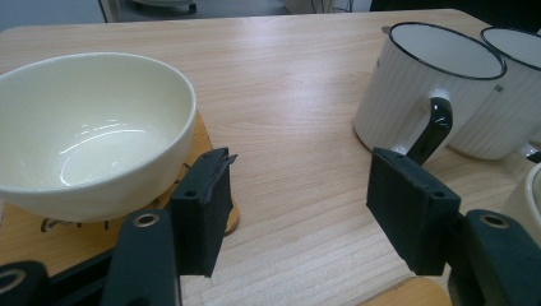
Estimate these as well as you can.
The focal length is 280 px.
Operator: From the camera, how far is the wooden coaster at pixel (202, 145)? [cm] No need to be exact.
Robot: around 23cm
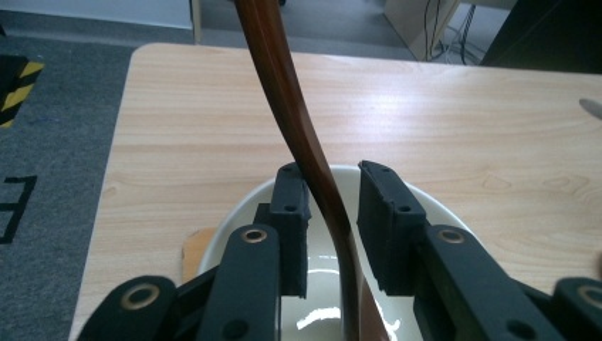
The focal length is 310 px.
Operator: From the camera, how far is the point at (39, 88)? [cm] No need to be exact.
Robot: around 102cm
